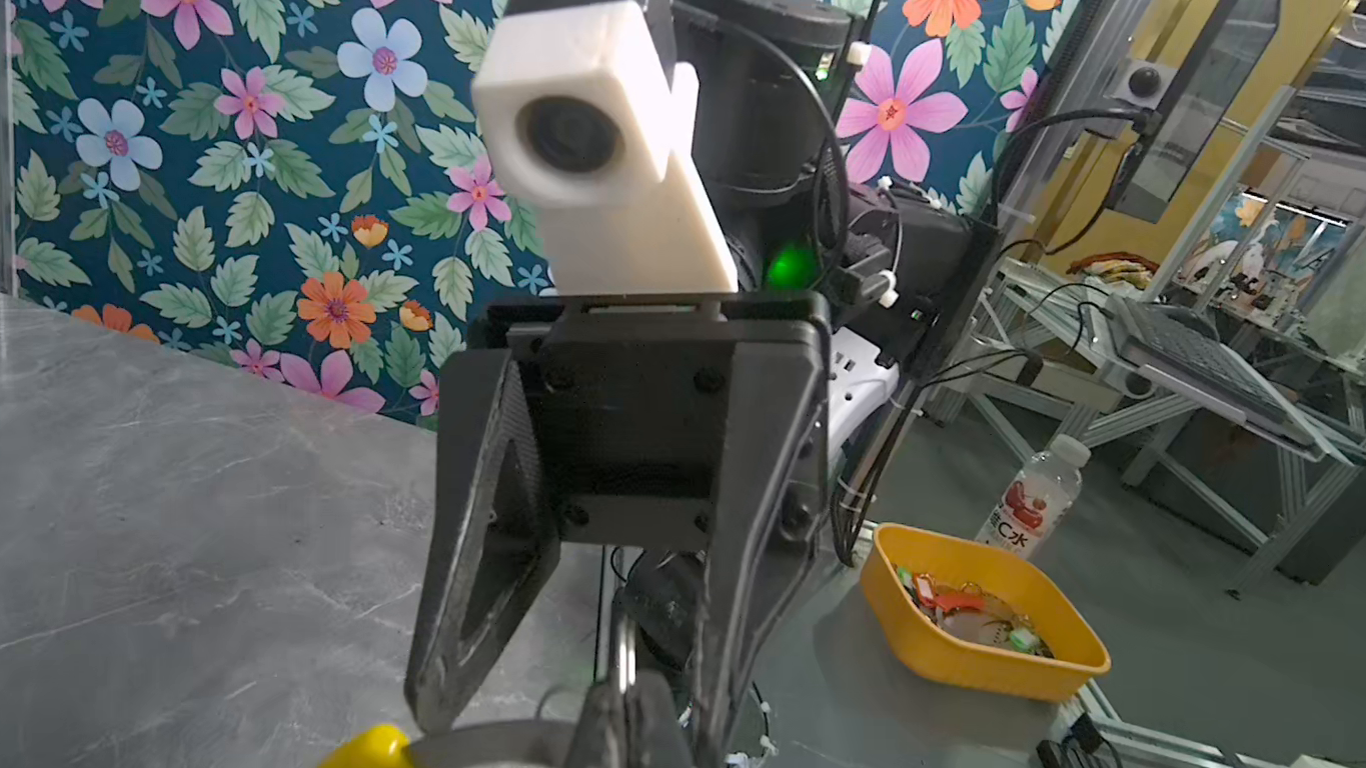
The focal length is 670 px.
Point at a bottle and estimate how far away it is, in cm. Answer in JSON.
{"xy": [1035, 503], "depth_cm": 83.4}
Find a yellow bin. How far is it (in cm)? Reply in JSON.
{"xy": [968, 665], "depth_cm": 66.2}
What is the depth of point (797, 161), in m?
0.24
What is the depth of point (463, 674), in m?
0.15
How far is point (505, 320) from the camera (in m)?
0.21
